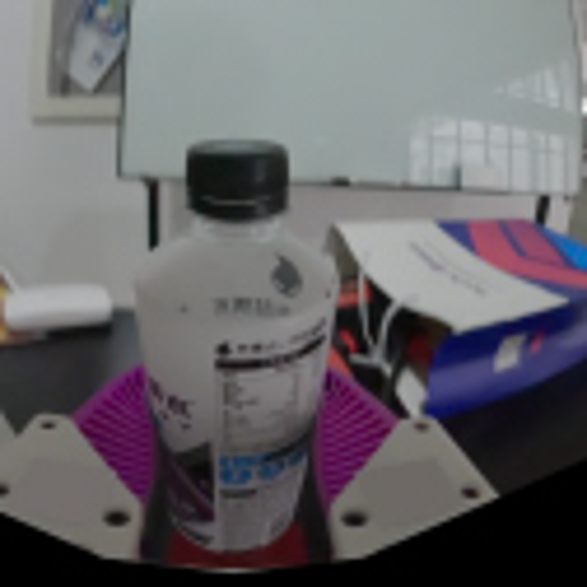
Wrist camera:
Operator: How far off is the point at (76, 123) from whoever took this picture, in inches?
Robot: ~38.5 in
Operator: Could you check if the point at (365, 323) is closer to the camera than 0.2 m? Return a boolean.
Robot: False
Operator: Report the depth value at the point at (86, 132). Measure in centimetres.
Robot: ~99.6 cm
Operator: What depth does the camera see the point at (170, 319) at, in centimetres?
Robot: ~9.5 cm
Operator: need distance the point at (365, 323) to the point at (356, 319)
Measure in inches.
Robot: ~0.7 in
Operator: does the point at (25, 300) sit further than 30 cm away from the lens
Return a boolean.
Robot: True
